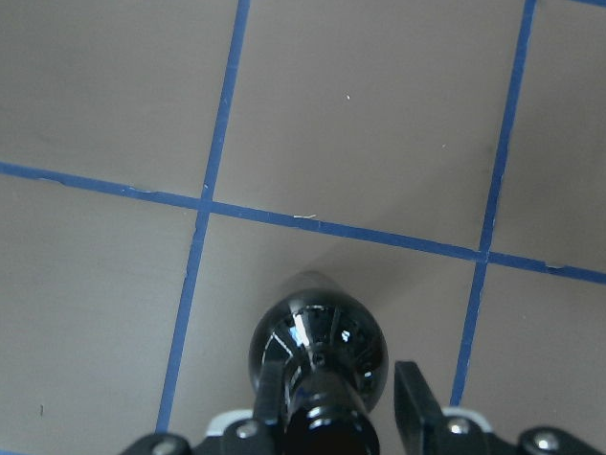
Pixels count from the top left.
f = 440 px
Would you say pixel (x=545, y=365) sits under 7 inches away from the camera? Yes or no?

no

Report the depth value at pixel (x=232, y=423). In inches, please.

about 4.5 inches

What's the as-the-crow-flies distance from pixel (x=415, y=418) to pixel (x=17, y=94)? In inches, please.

about 16.1 inches

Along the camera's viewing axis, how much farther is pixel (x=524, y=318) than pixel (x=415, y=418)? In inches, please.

about 9.8 inches

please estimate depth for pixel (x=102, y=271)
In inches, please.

about 14.9 inches

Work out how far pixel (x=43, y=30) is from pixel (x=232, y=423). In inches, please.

about 15.8 inches

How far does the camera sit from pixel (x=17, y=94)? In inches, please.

about 14.9 inches

